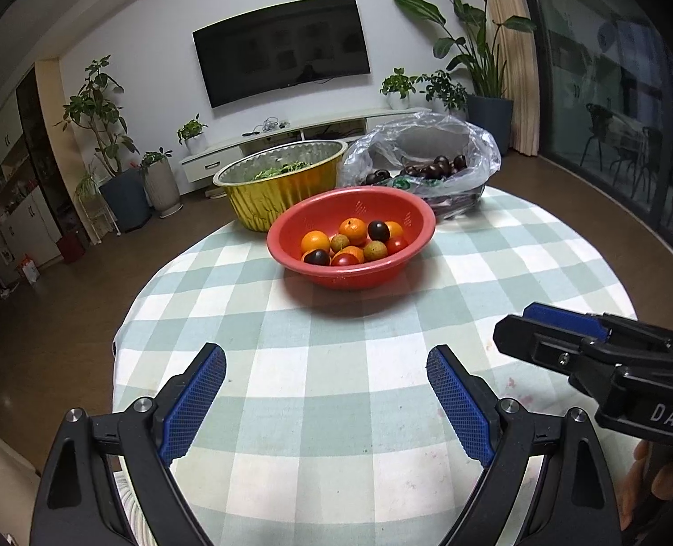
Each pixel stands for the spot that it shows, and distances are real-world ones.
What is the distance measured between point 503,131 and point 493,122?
151 millimetres

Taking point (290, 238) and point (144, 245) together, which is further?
point (144, 245)

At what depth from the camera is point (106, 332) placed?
40.99 inches

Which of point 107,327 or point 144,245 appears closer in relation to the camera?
point 107,327

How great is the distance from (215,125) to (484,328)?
2.495 metres

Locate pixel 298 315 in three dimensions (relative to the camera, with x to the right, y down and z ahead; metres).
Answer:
(-0.041, 0.046, 0.290)

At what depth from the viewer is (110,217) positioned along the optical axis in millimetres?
1995

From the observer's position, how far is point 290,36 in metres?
1.576

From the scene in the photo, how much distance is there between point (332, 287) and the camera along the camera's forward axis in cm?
29.9

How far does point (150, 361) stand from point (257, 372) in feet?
0.481

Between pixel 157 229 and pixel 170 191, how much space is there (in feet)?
1.169

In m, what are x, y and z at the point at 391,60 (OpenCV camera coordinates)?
(0.493, -1.811, 1.802)

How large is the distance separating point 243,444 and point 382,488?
11.3cm

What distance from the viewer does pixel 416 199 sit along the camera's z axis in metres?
0.333

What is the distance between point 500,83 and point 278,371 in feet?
8.325

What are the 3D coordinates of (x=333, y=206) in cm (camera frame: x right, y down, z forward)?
(-0.4, -9.6, 39.2)

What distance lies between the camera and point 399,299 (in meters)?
0.285

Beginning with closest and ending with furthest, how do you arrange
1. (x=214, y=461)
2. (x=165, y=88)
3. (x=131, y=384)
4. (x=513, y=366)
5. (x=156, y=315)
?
(x=214, y=461)
(x=513, y=366)
(x=131, y=384)
(x=156, y=315)
(x=165, y=88)

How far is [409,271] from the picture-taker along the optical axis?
316mm

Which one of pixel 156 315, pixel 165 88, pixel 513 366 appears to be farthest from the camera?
pixel 165 88

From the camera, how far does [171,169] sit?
2.103 m

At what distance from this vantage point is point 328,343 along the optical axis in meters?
0.255

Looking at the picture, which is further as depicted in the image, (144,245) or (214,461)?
(144,245)
